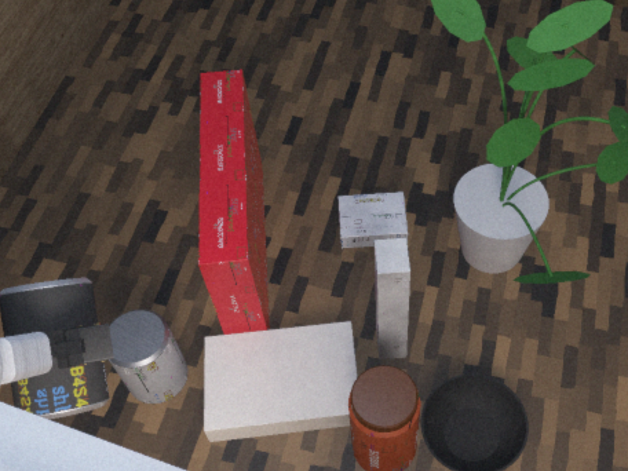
<question>What's the depth to the box at (391, 296)?</question>
<answer>86.4 centimeters</answer>
<question>How big is the depth gap between pixel (610, 139) and the can at (148, 356)?</question>
<answer>26.7 centimeters</answer>
<question>So which is further, pixel (327, 225) or pixel (88, 318)?</question>
<answer>pixel (327, 225)</answer>
<question>Camera-to-pixel (267, 251) range?</question>
<answer>109.8 centimeters</answer>
